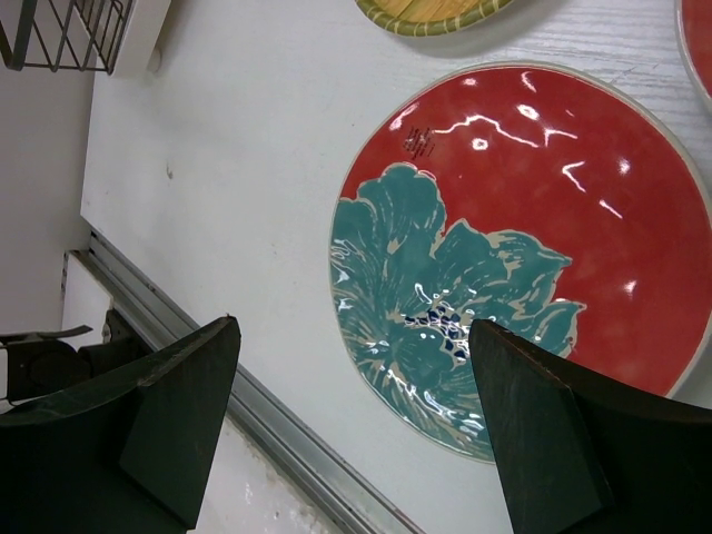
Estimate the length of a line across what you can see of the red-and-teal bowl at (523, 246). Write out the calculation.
Real span: about 20.9 cm
Opposite edges: (337, 317), (699, 183)
Span in pixels = sqrt((699 - 337)^2 + (317 - 183)^2) = 386 px
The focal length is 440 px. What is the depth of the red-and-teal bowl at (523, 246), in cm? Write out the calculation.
Distance = focal length * real span / span in pixels = 440 * 20.9 / 386 = 23.8 cm
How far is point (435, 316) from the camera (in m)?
0.27
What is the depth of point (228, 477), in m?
0.44
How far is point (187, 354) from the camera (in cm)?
10.7
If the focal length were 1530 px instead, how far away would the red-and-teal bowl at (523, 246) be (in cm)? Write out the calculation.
Distance = focal length * real span / span in pixels = 1530 * 20.9 / 386 = 82.8 cm
